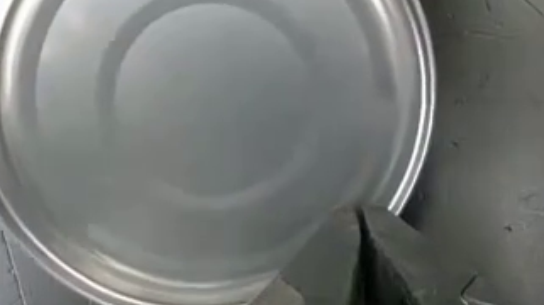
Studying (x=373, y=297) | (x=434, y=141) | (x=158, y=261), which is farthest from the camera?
(x=434, y=141)

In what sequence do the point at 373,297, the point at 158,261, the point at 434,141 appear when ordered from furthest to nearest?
the point at 434,141, the point at 158,261, the point at 373,297

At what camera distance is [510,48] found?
137 millimetres

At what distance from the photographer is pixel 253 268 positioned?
111mm

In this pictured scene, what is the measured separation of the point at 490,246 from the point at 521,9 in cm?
6.3

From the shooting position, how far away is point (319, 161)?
0.378 feet

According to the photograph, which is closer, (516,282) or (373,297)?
(373,297)

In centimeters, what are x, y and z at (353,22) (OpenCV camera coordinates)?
(1.7, -2.7, 11.1)

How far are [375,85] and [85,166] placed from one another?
0.06 metres

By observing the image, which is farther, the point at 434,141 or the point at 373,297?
the point at 434,141

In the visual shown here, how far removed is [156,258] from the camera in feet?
0.37

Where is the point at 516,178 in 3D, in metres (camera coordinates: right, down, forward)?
(0.060, 0.006, 0.130)

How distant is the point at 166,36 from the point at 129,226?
41 millimetres

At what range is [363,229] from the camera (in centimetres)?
9.3

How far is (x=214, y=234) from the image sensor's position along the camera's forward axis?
11.5 centimetres

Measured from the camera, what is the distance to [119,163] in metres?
0.12

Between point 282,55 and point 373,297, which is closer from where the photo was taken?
point 373,297

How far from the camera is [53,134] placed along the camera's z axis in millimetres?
117

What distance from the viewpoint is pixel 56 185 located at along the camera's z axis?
0.375ft

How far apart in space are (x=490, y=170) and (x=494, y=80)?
0.02 meters

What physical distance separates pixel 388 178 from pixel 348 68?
2.4 centimetres

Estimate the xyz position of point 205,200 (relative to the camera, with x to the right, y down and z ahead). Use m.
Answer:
(-0.014, 0.010, 0.118)

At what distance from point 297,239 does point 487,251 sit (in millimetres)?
49
